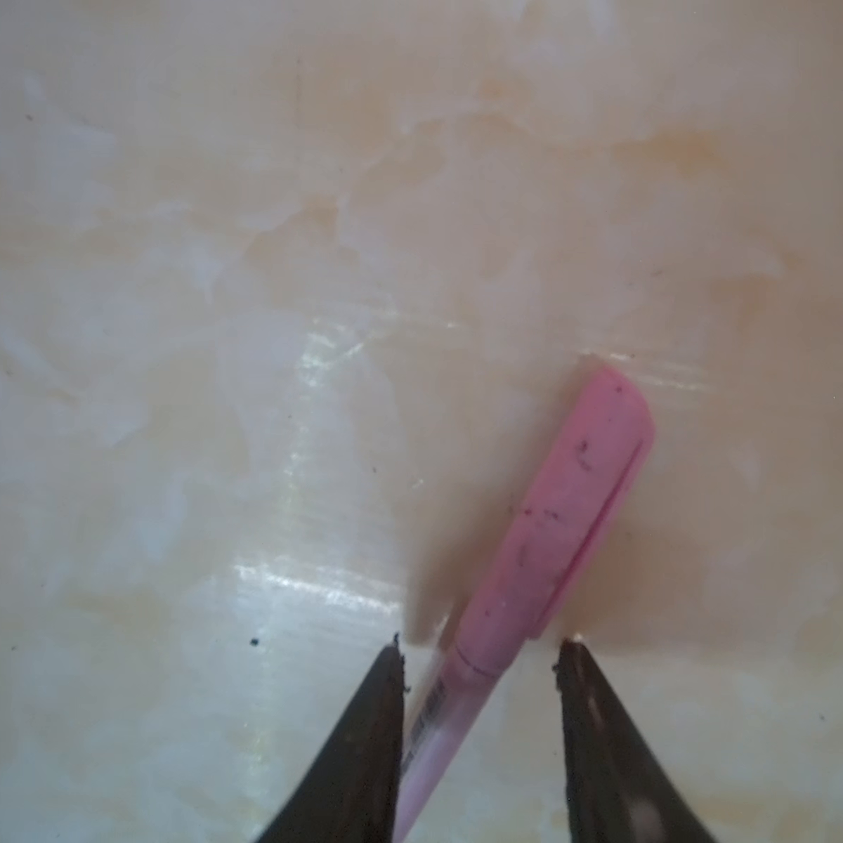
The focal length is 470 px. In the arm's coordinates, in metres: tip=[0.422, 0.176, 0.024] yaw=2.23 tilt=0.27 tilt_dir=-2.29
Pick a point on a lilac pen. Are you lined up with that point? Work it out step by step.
Lilac pen: pixel (456, 729)
Spot straight below the gripper: (475, 661)
Gap right in the picture ≈ -0.004 m
Gap up in the picture ≈ -0.017 m
Picture right, in the arm's axes = (cos(yaw), sin(yaw)) = (cos(2.23), sin(2.23)) = (-0.612, 0.790)
Picture up, in the arm's axes = (-sin(yaw), cos(yaw)) = (-0.790, -0.612)
Move = gap right × picture right + gap up × picture up = -0.004 × (-0.612, 0.790) + (-0.017) × (-0.790, -0.612) = (0.016, 0.007) m
Goal = tip + move = (0.422, 0.176) + (0.016, 0.007) = (0.438, 0.183) m
Length of the move = √(0.016² + 0.007²) = 0.017 m
Lined up (within 0.02 m)? 0.017 < 0.02, so yes
